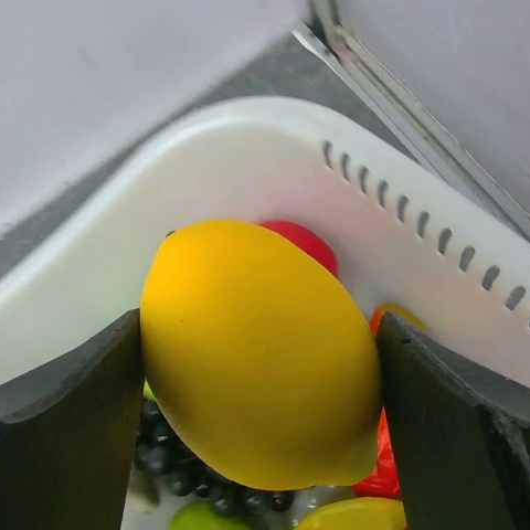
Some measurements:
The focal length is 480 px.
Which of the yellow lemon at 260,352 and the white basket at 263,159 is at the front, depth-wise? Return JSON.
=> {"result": "yellow lemon"}
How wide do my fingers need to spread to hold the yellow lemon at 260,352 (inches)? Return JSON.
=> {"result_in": 2.5}
